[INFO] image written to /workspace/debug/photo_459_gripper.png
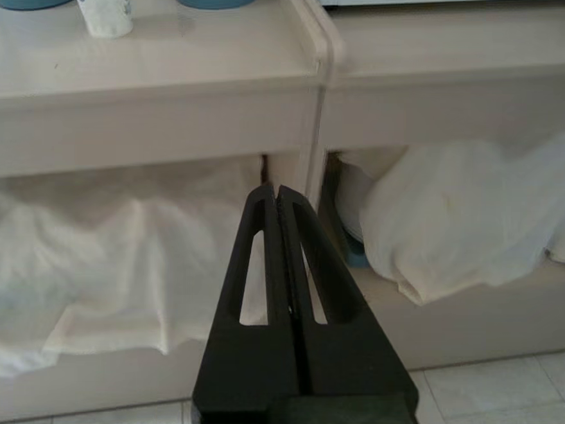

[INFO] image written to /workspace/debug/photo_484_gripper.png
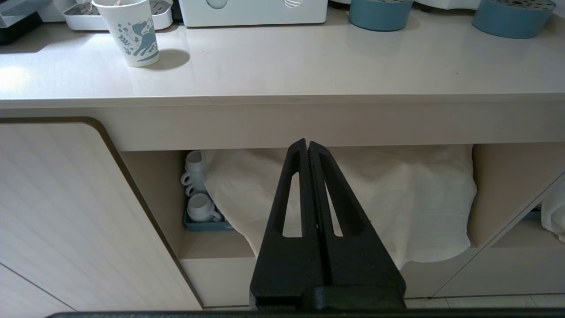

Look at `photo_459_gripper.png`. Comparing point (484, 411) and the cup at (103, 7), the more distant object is point (484, 411).
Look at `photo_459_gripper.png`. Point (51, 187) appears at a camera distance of 0.68 m.
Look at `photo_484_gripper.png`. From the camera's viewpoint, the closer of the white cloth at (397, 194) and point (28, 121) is point (28, 121).
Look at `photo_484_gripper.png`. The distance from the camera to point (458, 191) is 0.74 m.
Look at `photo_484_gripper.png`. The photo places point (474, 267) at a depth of 0.86 m.
